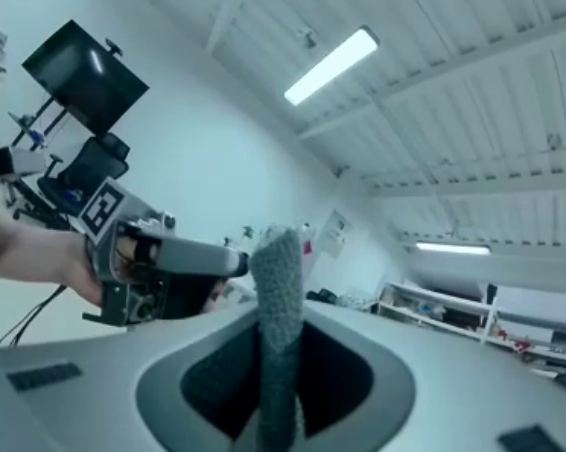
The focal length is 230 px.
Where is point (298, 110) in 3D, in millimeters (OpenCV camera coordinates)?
(219, -1546, 2822)

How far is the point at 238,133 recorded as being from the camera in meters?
2.736

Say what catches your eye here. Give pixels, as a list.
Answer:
- cloth (277, 344)

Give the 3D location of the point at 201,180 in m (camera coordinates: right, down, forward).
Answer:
(-0.961, -0.518, 2.576)

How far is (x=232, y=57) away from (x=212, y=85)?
49.3 cm

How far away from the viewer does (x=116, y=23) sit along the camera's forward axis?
173.1cm

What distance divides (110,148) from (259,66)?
1.980m

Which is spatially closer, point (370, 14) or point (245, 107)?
point (370, 14)

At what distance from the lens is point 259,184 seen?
2945 mm

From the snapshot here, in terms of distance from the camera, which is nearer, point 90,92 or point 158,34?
point 90,92

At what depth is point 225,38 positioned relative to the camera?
2194 mm

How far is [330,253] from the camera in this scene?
139.42 inches

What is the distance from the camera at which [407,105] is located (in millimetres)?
1884

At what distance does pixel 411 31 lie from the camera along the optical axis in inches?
48.79

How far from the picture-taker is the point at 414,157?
2.387 m

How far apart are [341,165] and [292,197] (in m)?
1.020

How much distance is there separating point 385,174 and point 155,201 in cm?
306.8

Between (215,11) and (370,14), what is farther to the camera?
(215,11)
